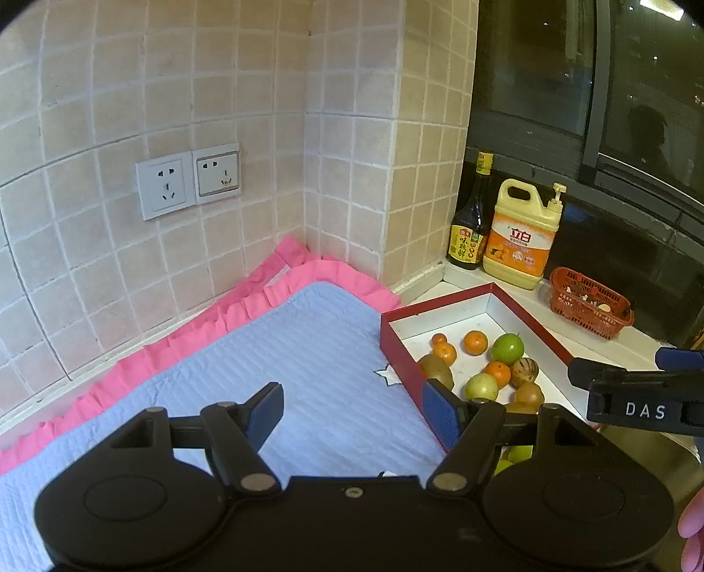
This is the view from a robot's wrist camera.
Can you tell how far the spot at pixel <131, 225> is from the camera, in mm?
around 378 mm

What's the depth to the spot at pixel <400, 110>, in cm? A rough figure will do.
around 42 cm

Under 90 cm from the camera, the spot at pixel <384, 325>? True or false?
true

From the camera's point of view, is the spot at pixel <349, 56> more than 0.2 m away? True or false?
true

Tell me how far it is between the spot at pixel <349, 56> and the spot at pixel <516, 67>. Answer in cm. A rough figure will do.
around 39 cm

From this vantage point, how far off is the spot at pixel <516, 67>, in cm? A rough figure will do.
around 50 cm

